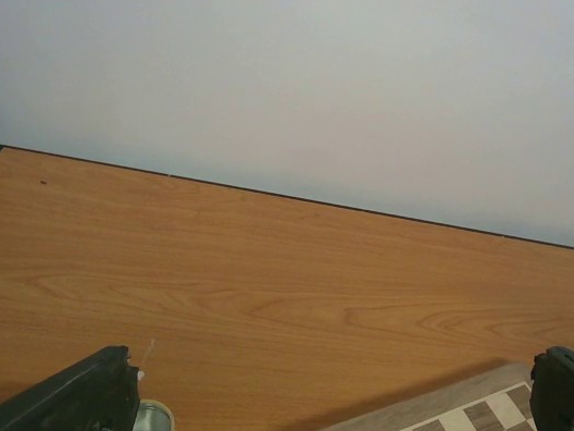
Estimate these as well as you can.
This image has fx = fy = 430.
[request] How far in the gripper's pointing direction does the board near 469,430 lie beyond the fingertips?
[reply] The board: 19.3 centimetres.
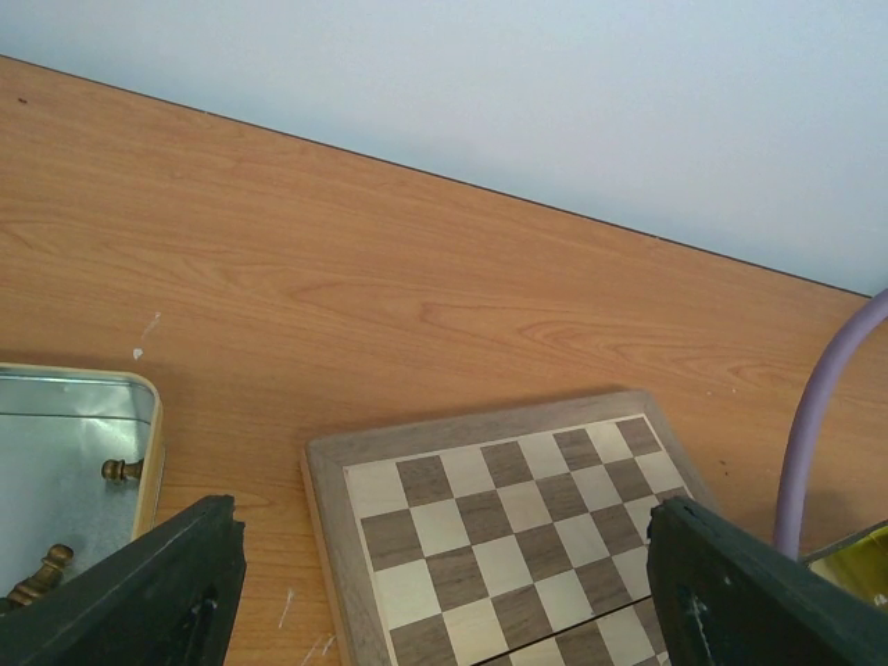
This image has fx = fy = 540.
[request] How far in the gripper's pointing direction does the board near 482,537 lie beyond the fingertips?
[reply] The board near 482,537: 17.4 centimetres.
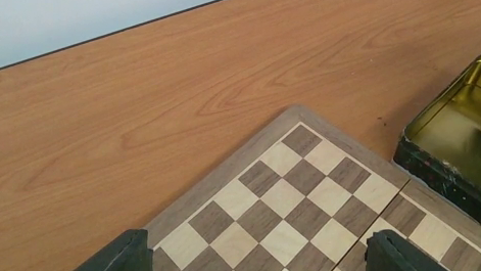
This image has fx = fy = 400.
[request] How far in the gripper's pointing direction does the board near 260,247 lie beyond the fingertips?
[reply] The board: 18.6 centimetres.
